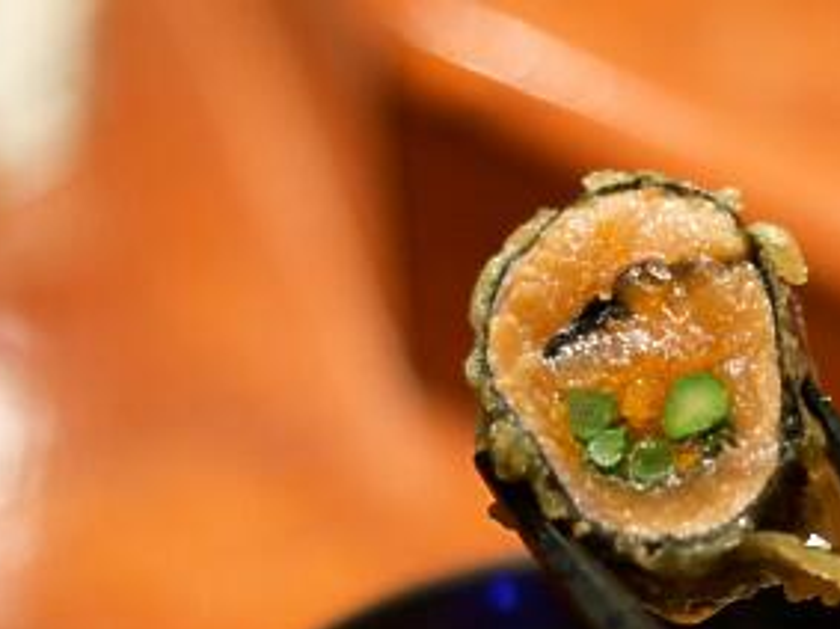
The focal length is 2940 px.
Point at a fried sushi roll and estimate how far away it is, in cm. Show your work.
Pixel: (663, 399)
Edge pixels: (550, 215), (788, 594)
Apparent size = √((788 − 550)² + (594 − 215)²) = 448 px
Physical size ≈ 5.0 cm
Distance = focal length × physical size ÷ apparent size = 2940 × 5.0 ÷ 448 = 32.8 cm
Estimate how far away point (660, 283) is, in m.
0.332
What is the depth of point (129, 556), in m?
0.472
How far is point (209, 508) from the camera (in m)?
0.487
